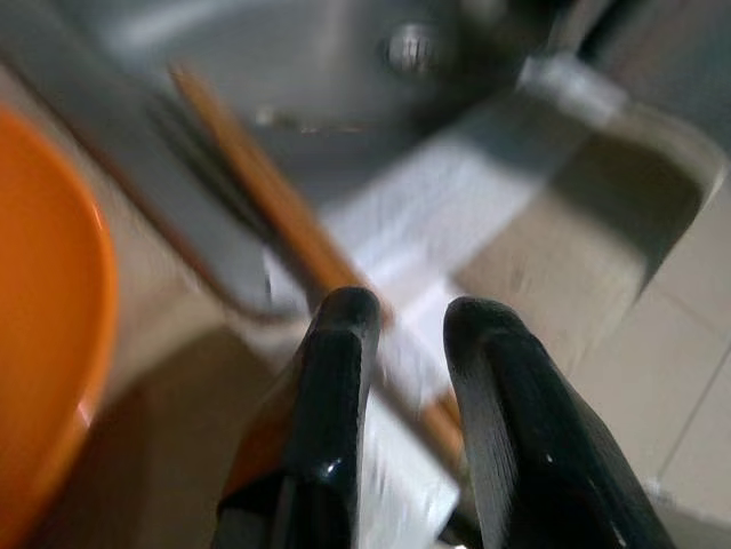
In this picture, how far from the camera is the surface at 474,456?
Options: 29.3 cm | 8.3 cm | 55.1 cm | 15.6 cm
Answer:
8.3 cm
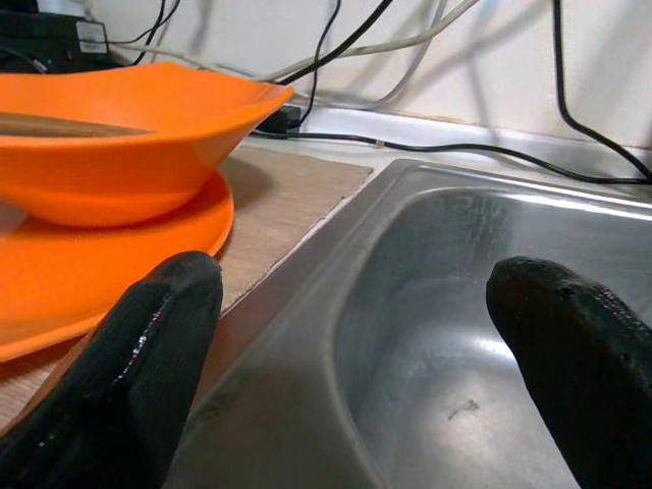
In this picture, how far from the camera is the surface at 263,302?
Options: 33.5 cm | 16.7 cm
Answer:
16.7 cm
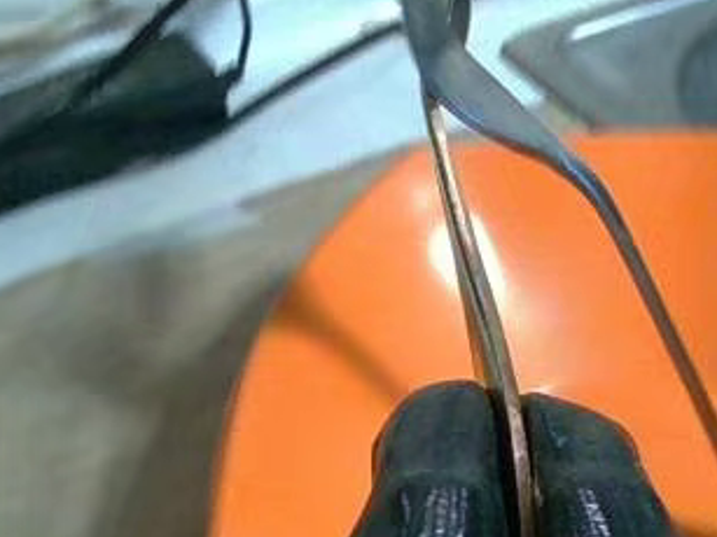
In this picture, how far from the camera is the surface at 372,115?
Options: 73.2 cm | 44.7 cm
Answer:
44.7 cm
